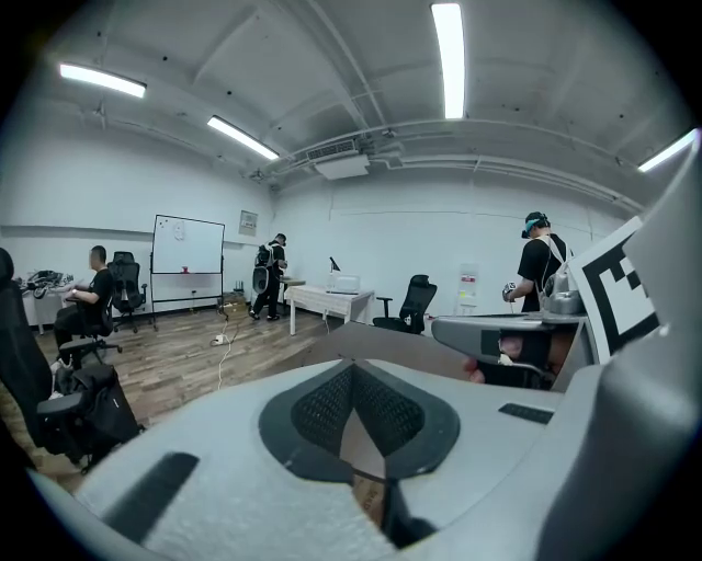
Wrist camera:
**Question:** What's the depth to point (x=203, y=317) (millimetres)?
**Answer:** approx. 2387 mm

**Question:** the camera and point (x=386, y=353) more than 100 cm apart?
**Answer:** no

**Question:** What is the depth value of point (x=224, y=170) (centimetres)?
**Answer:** approx. 259.3 cm

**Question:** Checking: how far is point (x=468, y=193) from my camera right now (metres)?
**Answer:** approx. 2.201 m

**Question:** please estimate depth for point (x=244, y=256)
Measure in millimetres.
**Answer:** approx. 3444 mm

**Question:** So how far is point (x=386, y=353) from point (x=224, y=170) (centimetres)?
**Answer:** approx. 424.2 cm

